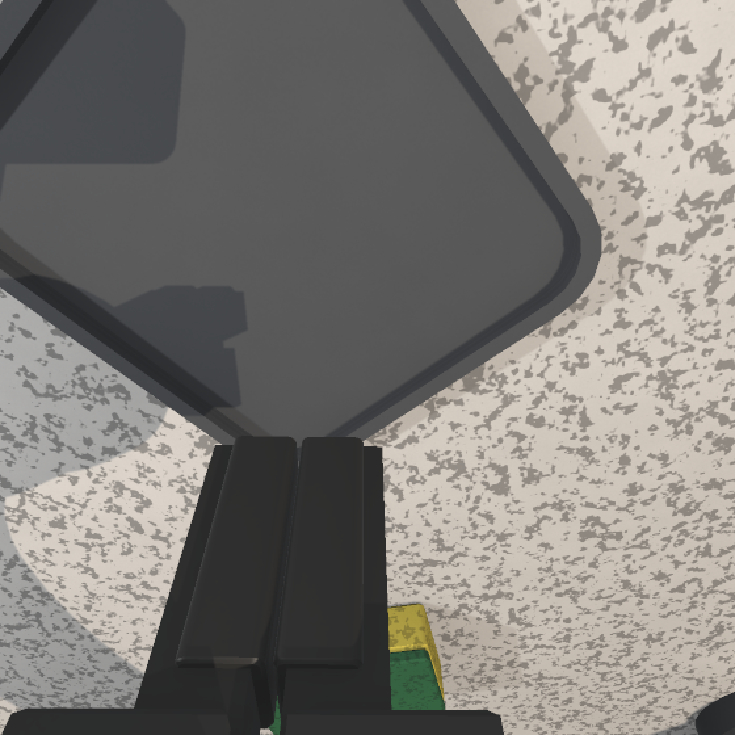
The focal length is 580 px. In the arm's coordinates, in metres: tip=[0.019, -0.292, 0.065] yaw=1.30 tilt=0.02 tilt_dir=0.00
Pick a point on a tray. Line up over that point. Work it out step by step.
Tray: pixel (280, 204)
Where the gripper would land: (326, 245)
Error right in the image ≈ -0.013 m
Error up in the image ≈ 0.012 m
Image right, in the arm's axes = (cos(yaw), sin(yaw)) = (cos(1.30), sin(1.30)) = (0.267, 0.964)
Image up, in the arm's axes = (-sin(yaw), cos(yaw)) = (-0.964, 0.267)
Move = error right * image right + error up * image up = -0.013 * (0.267, 0.964) + 0.012 * (-0.964, 0.267) = (-0.015, -0.009) m
Target = tip + move = (0.019, -0.292) + (-0.015, -0.009) = (0.004, -0.301) m
Length of the move = sqrt((-0.015)^2 + (-0.009)^2) = 0.017 m
Lined up already (within 0.02 m)? 0.017 < 0.02, so yes
